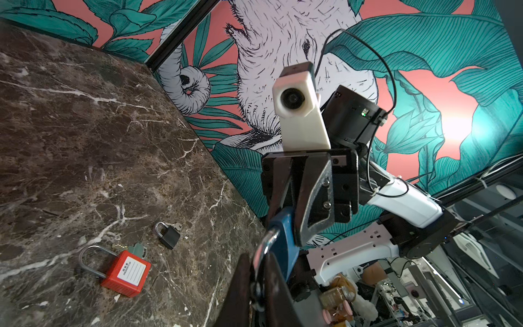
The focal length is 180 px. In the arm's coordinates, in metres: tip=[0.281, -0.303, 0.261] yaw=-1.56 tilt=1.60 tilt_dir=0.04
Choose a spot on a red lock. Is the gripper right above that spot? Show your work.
Red lock: pixel (124, 279)
Going straight down, the gripper lands at: (254, 263)
Error right in the image ≈ 0.005 m, after correcting for the viewing angle (in raw pixels, the point is left of the landing spot)
Error up in the image ≈ 0.096 m, after correcting for the viewing angle (in raw pixels, the point is below the landing spot)
Image right, in the arm's axes = (cos(yaw), sin(yaw)) = (cos(-1.56), sin(-1.56)) = (0.011, -1.000)
Image up, in the arm's axes = (-sin(yaw), cos(yaw)) = (1.000, 0.011)
Move = error right · image right + error up · image up = 0.005 · (0.011, -1.000) + 0.096 · (1.000, 0.011) = (0.096, -0.004) m
Target = tip + move = (0.281, -0.303) + (0.096, -0.004) = (0.377, -0.307) m
Length of the move = √(0.096² + (-0.004)²) = 0.096 m
Lined up (within 0.02 m)? 0.096 ≥ 0.02, so no
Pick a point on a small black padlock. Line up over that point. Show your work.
Small black padlock: pixel (169, 239)
Going straight down, the gripper lands at: (254, 263)
Error right in the image ≈ 0.038 m, after correcting for the viewing angle (in raw pixels, the point is left of the landing spot)
Error up in the image ≈ 0.190 m
Image right, in the arm's axes = (cos(yaw), sin(yaw)) = (cos(-1.56), sin(-1.56)) = (0.011, -1.000)
Image up, in the arm's axes = (-sin(yaw), cos(yaw)) = (1.000, 0.011)
Move = error right · image right + error up · image up = 0.038 · (0.011, -1.000) + 0.190 · (1.000, 0.011) = (0.190, -0.036) m
Target = tip + move = (0.281, -0.303) + (0.190, -0.036) = (0.471, -0.339) m
Length of the move = √(0.190² + (-0.036)²) = 0.193 m
Lined up to begin with (within 0.02 m)? 0.193 ≥ 0.02, so no
